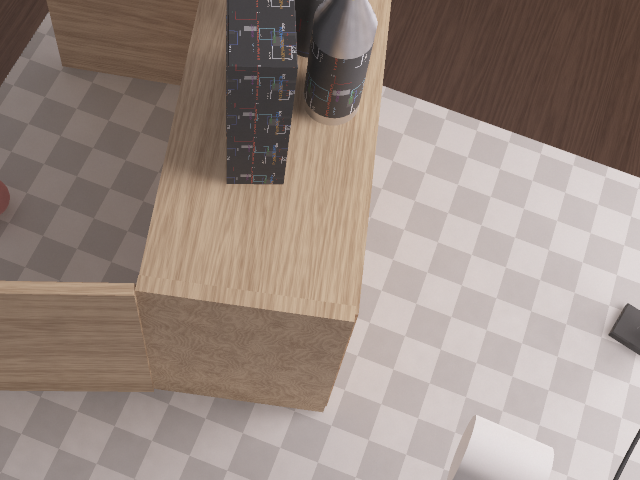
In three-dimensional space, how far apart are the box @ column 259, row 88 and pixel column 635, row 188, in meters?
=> 0.80 meters.
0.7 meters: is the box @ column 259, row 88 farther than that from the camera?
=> Yes.
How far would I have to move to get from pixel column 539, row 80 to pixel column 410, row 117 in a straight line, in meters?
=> 1.32 meters.
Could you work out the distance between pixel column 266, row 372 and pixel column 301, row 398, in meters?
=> 0.10 meters.
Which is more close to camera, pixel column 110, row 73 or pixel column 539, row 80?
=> Pixel column 110, row 73.
